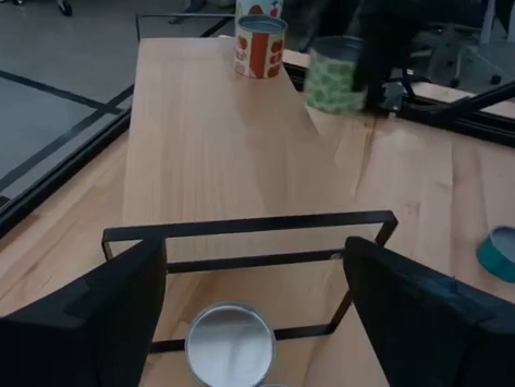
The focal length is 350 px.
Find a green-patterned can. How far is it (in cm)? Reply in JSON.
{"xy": [331, 97], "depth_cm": 35.8}
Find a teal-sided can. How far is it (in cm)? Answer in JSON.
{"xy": [513, 255], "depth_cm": 42.7}
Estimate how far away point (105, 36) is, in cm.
296.6
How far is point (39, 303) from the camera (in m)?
0.06
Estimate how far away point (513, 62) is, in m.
2.73
